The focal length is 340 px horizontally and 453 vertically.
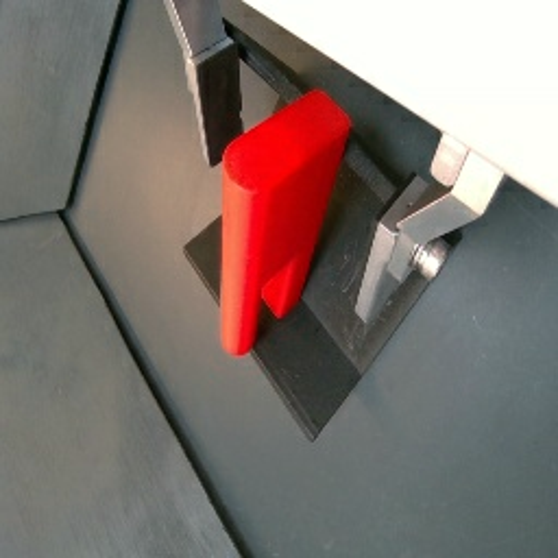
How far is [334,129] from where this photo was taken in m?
0.123

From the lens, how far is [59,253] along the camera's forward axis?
343 millimetres

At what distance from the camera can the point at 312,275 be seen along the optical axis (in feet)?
0.676

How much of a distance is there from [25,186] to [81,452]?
0.208 m

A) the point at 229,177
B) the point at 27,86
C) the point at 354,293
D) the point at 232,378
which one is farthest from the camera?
the point at 27,86

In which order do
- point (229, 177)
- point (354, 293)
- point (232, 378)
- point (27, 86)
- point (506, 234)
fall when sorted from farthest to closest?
point (27, 86)
point (232, 378)
point (354, 293)
point (506, 234)
point (229, 177)

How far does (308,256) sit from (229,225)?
0.205 ft

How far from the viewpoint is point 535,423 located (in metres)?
0.159

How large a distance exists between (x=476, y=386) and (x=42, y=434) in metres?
0.322

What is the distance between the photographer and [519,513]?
0.543 feet

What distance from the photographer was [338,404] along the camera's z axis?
18.8 cm

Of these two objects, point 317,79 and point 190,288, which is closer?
point 317,79

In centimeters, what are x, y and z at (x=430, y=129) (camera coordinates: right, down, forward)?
(8.1, -5.7, 17.3)

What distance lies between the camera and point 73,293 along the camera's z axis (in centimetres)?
32.8

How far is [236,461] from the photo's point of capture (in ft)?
0.860

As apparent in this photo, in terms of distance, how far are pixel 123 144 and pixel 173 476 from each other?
21.7 centimetres

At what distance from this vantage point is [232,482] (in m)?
0.266

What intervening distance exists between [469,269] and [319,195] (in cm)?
8.7

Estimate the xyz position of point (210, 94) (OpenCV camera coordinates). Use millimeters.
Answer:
(-27, -59, 145)

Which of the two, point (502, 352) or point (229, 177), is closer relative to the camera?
point (229, 177)

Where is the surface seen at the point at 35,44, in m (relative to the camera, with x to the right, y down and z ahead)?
(-0.200, -0.149, 0.286)

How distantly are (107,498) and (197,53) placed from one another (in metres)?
0.257

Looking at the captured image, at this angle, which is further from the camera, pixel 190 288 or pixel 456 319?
pixel 190 288
